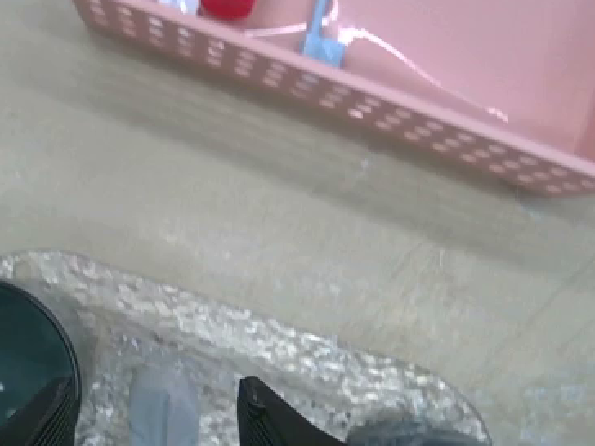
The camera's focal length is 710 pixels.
Work out how far the spot at pixel (252, 152) is from the camera's viewpoint. Use centimetres.
approx. 37.1 centimetres
the camera and the spot at pixel (587, 85) more than 70 centimetres apart?
no
distance camera the spot at pixel (422, 75)
Use centimetres.
approx. 38.9 centimetres
In this picture, how far from the camera is the spot at pixel (84, 265) in centimetres?
approx. 35.0 centimetres
Under 56 centimetres from the camera, the spot at pixel (208, 407)?
yes
Quick one: depth of the spot at pixel (538, 440) in centimetres?
approx. 38.9 centimetres
Length of the straight line joining the spot at pixel (84, 265) and the spot at pixel (587, 85) in centimetres?
approx. 28.0 centimetres
